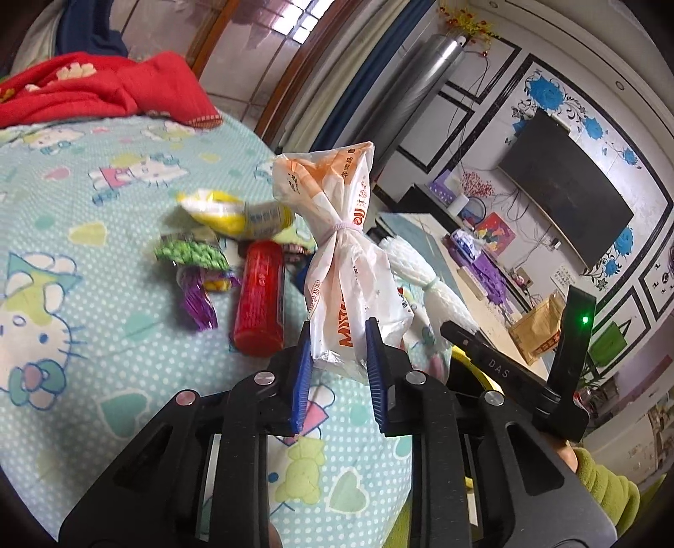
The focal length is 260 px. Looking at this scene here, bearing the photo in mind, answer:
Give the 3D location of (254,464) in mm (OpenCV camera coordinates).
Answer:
(-19, 45, 44)

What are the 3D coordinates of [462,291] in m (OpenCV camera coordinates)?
(0.462, 0.085, 0.878)

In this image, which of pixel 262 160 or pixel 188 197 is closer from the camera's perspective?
pixel 188 197

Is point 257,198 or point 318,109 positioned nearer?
point 257,198

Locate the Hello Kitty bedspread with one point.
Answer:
(84, 295)

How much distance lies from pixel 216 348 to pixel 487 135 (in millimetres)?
2554

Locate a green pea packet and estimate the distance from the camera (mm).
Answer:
(190,253), 140 mm

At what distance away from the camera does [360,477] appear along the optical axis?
126mm

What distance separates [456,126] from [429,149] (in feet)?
1.208

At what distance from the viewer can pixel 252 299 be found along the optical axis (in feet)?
0.547

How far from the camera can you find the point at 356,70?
5.121 ft

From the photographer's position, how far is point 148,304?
0.449ft

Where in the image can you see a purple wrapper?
(196, 299)

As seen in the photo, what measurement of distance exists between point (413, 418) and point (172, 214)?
0.797 ft

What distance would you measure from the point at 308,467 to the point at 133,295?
15.5cm

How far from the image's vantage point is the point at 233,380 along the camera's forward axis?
13.9cm

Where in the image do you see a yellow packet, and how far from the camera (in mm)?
[219,213], 203 mm

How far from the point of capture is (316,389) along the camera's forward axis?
16.3cm

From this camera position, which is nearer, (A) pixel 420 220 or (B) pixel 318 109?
(A) pixel 420 220

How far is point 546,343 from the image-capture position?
72.7cm

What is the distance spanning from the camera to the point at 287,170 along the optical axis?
15.2 cm

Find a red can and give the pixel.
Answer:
[259,308]
